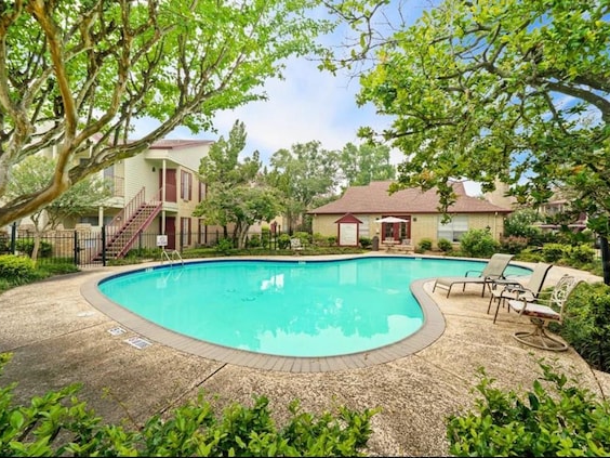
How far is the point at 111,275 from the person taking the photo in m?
11.2

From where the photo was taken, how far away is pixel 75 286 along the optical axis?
8918 mm

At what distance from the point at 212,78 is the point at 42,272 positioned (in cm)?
975

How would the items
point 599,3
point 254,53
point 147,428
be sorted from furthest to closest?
point 254,53 > point 599,3 > point 147,428

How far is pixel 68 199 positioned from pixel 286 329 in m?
11.7

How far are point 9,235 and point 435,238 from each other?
2514 cm

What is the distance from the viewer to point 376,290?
1057 cm

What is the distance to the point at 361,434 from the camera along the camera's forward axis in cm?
162

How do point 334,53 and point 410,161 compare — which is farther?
point 410,161

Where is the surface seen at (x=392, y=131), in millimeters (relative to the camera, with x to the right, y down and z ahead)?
(1325, -1466, 4125)

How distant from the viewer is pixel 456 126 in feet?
11.6

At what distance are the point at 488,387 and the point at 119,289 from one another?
11.6m

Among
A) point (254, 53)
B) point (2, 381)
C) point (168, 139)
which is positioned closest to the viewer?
point (2, 381)

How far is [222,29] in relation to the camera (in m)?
4.51

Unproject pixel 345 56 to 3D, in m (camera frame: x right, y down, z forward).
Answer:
(0.54, -2.24, 3.60)

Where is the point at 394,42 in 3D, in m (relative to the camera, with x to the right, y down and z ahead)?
(1.15, -2.38, 3.50)

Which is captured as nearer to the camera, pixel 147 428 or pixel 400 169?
pixel 147 428

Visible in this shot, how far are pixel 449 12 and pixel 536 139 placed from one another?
185 centimetres

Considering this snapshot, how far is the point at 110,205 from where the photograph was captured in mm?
16376

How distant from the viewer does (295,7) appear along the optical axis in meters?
4.92

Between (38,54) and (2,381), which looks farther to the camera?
(38,54)

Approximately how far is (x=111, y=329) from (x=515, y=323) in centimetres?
781

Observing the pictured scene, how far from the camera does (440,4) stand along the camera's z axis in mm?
3428
